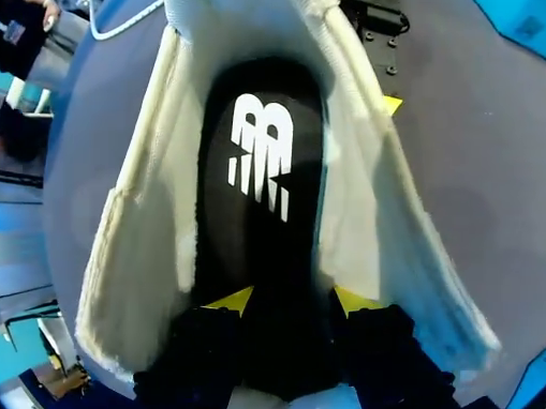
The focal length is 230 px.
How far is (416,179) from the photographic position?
122mm

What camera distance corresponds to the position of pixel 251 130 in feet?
0.34

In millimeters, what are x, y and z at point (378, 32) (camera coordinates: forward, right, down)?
(90, 56, -99)

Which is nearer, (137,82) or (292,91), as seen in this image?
(292,91)

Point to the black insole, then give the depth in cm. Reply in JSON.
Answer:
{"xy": [260, 179], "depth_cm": 10.4}

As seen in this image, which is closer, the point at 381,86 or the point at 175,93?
the point at 175,93

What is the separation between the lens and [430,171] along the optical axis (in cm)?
12.0

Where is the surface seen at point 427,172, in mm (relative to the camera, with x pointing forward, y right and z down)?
(120, 99, -21)

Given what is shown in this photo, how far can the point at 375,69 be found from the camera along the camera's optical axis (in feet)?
0.30

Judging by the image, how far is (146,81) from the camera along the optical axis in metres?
0.17

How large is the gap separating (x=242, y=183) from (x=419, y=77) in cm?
14.9

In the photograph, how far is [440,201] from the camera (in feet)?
0.39

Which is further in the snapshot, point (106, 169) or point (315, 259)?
point (106, 169)

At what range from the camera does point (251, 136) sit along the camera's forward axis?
0.10 m

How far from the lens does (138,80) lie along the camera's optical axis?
17.0 centimetres

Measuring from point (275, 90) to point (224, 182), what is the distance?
0.05 m

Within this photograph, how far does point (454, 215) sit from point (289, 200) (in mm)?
114

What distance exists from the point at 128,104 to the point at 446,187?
27.6cm
